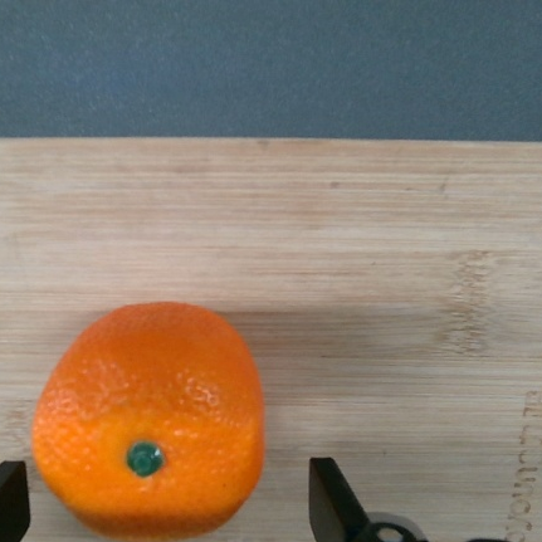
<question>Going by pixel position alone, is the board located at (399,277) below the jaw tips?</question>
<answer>No.</answer>
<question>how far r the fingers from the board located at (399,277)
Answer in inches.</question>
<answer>About 4 in.</answer>
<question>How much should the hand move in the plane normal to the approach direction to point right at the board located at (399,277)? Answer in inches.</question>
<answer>Right: 3 in / up: 3 in.</answer>
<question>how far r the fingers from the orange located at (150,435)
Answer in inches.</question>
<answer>About 2 in.</answer>
